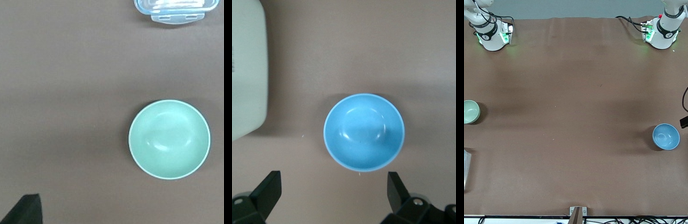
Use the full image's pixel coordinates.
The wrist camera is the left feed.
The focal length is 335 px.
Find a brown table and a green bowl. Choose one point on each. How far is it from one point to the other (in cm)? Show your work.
Brown table: pixel (5, 41), depth ≈ 58.5 cm
Green bowl: pixel (170, 139), depth ≈ 58.5 cm
Difference in the image plane ≈ 33.6 cm
Depth difference = 58.5 - 58.5 = 0.0 cm
Distance = √(difference in the image plane² + depth difference²) = √(33.6² + 0.0²) = 33.6 cm
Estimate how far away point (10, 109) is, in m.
0.60
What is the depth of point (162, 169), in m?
0.57
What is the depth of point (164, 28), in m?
0.58
